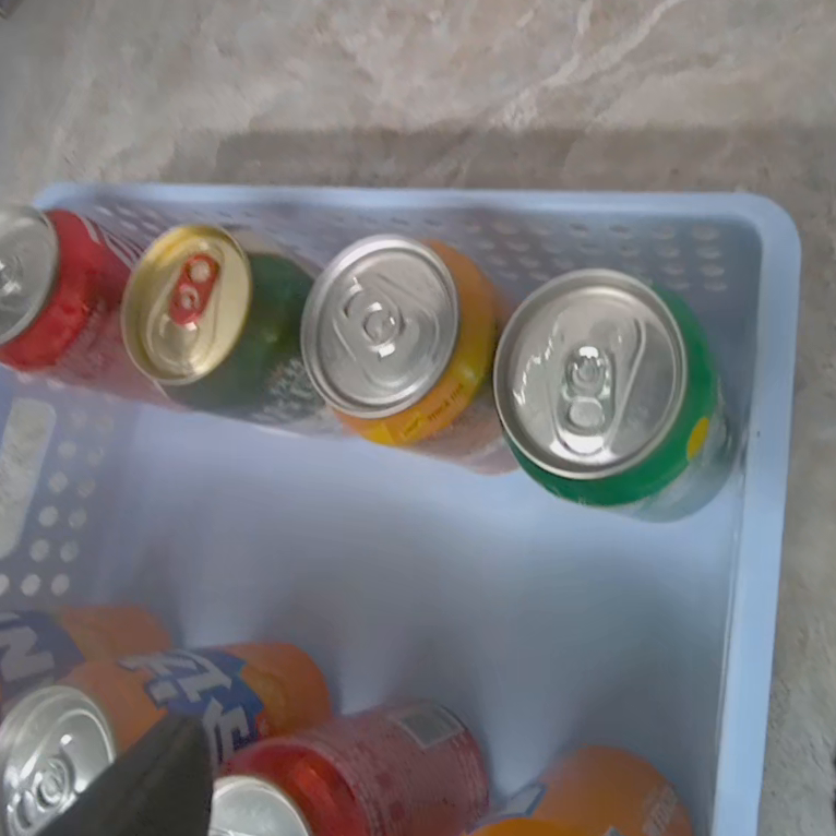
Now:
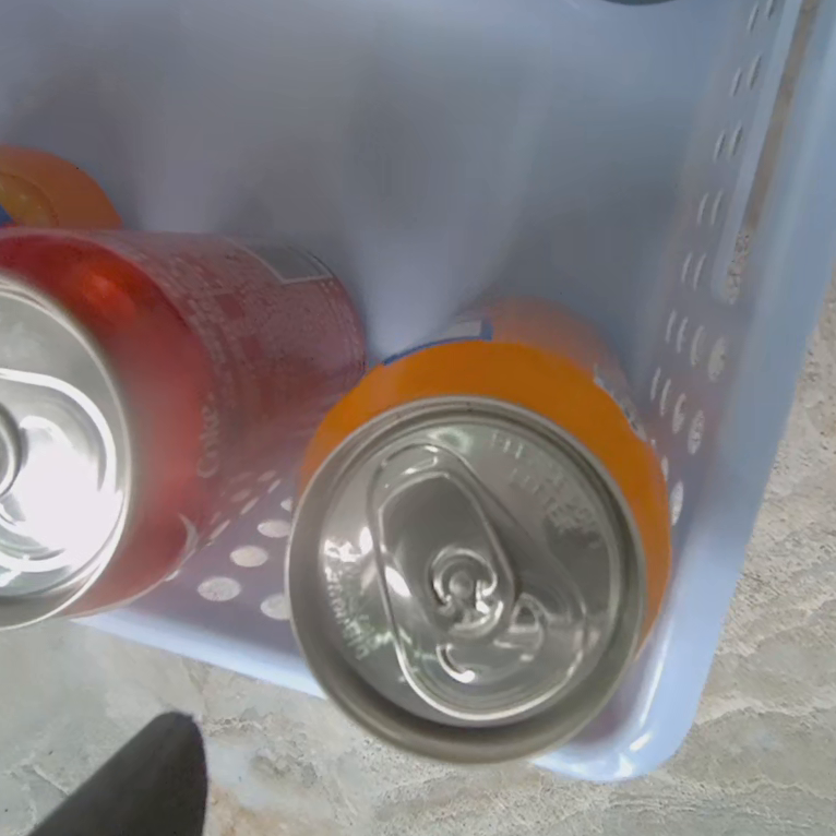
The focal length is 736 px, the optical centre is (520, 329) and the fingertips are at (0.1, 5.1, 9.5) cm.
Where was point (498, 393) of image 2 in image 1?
out of view
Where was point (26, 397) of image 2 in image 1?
out of view
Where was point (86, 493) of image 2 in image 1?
out of view
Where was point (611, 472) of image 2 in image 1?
out of view
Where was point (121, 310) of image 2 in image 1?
[320, 796]
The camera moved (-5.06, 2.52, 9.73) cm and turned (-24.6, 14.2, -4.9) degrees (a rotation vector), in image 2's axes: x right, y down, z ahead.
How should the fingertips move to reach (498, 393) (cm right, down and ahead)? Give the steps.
Same point in image 1: out of view, so can't triangulate
Estimated depth ~ 10.7 cm
Right of the camera = (x - centre x) * depth / focal length = (498 - 520) * 10.7 / 736 = -0.3 cm
Down from the camera = (y - centre y) * depth / focal length = (393 - 329) * 10.7 / 736 = 0.9 cm
From the fingertips = (right, down, depth) - fingertips = (-0.3, 0.9, 10.7) - (0.1, 5.1, 9.5) = (-0.4, -4.2, 1.2) cm
Is that point where the fingertips would close? no
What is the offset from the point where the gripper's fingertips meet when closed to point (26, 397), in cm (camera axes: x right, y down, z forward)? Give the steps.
Same point in image 1: out of view, so can't triangulate
Estimated depth ~ 11.5 cm
Right of the camera = (x - centre x) * depth / focal length = (26 - 520) * 11.5 / 736 = -7.7 cm
Down from the camera = (y - centre y) * depth / focal length = (397 - 329) * 11.5 / 736 = 1.1 cm
From the fingertips = (right, down, depth) - fingertips = (-7.7, 1.1, 11.5) - (0.1, 5.1, 9.5) = (-7.8, -4.0, 2.0) cm
Is that point where the fingertips would close? no
